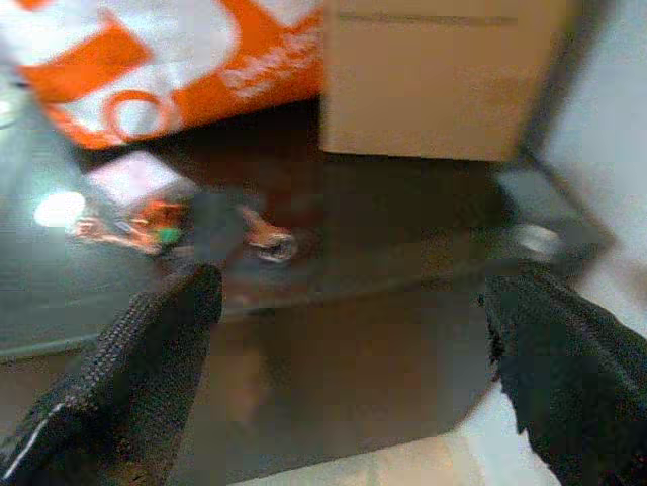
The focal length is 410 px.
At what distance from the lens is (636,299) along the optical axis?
0.325 metres

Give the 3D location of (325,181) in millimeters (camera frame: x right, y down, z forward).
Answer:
(1, -48, 351)

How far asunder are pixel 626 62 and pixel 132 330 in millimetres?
366

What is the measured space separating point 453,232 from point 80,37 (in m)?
0.322

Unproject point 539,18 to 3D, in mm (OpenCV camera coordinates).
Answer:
(147, -149, 278)

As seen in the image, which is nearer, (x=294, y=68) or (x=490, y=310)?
(x=490, y=310)

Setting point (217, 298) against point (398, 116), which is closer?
point (217, 298)

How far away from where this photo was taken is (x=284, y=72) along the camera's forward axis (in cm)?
37.6

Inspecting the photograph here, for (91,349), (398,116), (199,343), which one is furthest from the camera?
(398,116)

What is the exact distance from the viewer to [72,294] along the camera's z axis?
282mm

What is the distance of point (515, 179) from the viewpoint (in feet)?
1.159

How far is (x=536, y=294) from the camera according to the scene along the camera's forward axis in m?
0.084

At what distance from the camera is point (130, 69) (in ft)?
1.095

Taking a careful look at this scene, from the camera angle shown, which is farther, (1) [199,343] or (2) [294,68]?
(2) [294,68]

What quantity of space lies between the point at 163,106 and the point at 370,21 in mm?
194

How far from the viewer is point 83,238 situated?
312mm

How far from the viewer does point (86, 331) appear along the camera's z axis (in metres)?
0.264

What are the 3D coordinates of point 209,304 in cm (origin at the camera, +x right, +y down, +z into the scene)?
(-2.7, 1.6, 9.6)

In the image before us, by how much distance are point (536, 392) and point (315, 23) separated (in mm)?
353

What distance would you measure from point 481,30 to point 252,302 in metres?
0.245

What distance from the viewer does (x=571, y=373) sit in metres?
0.072

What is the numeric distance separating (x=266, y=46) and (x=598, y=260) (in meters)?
0.336

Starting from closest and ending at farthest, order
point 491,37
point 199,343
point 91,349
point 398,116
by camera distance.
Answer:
point 91,349
point 199,343
point 491,37
point 398,116
